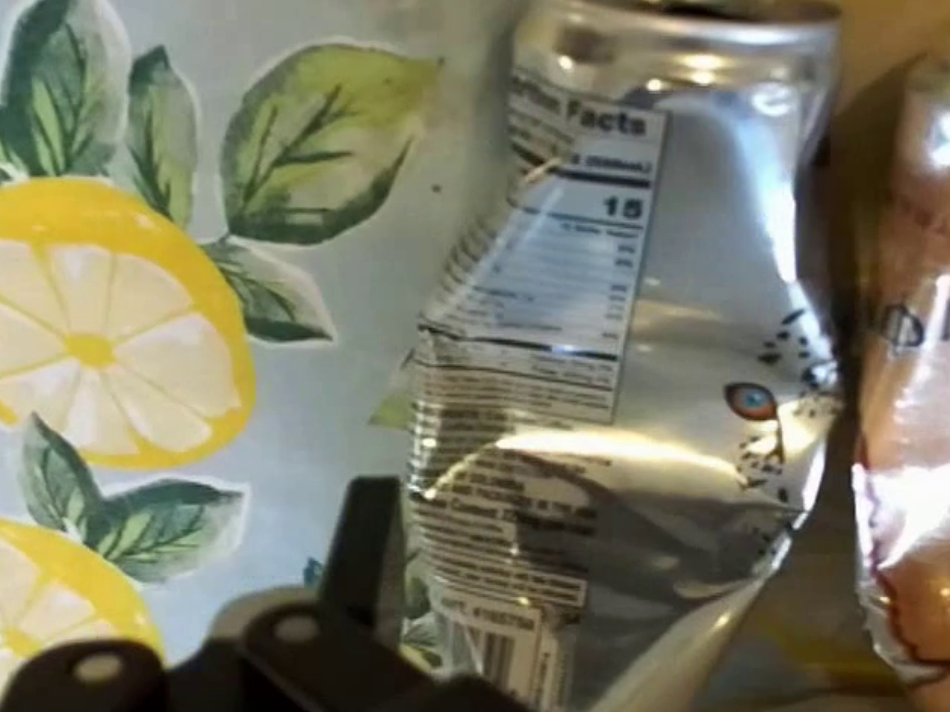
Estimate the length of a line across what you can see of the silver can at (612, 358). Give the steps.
Real span ~ 8.2 cm
Opposite edges: (416, 330), (837, 392)
Span in pixels = sqrt((837 - 416)**2 + (392 - 330)**2) = 426 px
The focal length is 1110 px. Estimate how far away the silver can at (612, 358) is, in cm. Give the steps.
Distance from the camera = focal length * real span / span in pixels = 1110 * 8.2 / 426 = 21.4 cm
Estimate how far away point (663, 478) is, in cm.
22.2
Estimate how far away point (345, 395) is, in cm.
26.3
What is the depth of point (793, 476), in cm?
22.1
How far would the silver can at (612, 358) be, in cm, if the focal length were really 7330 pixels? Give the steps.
Distance from the camera = focal length * real span / span in pixels = 7330 * 8.2 / 426 = 141.1 cm
